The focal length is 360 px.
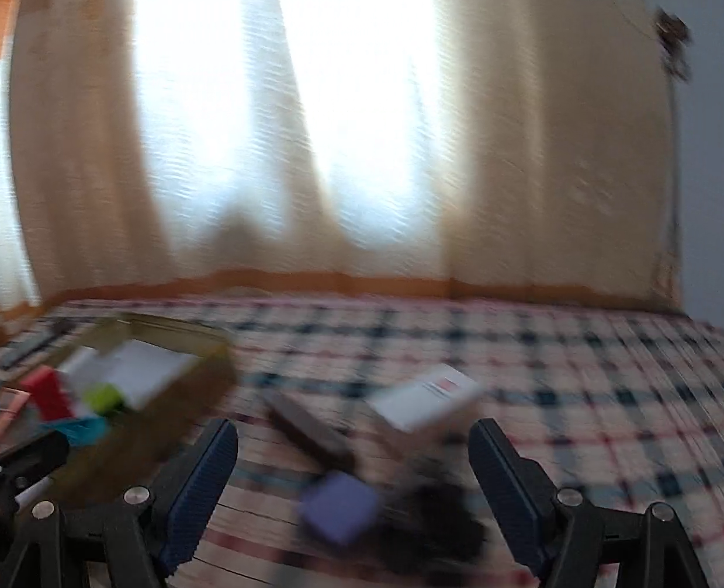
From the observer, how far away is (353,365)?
0.338 metres

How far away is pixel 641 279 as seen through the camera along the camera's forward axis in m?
0.401

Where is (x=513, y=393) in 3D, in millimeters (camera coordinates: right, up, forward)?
(130, -82, 279)

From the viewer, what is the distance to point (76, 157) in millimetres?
458

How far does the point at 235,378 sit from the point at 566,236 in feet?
1.368

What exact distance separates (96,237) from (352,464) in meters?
0.617

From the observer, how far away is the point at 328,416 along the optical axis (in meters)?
0.271

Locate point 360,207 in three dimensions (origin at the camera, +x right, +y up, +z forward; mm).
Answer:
(-1, 108, 441)

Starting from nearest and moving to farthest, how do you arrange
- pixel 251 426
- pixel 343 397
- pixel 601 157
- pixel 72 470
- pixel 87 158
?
pixel 72 470 < pixel 251 426 < pixel 343 397 < pixel 601 157 < pixel 87 158

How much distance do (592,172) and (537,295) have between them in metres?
0.182

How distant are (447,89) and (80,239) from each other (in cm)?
66.9

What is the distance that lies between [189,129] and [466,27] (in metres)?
0.389

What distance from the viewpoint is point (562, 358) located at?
322 mm

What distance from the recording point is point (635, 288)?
1.342ft

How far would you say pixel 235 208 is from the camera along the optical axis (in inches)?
19.53

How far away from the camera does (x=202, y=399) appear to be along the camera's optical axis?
26.3 centimetres

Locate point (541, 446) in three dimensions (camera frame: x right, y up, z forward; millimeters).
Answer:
(131, -107, 218)

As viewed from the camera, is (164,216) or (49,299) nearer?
(164,216)

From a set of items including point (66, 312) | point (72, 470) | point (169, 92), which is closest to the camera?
point (72, 470)

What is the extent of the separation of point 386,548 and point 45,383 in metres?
0.291

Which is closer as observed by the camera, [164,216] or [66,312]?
[164,216]

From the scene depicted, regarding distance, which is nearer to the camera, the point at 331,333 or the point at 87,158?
the point at 331,333

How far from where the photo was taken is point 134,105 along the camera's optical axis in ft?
1.326
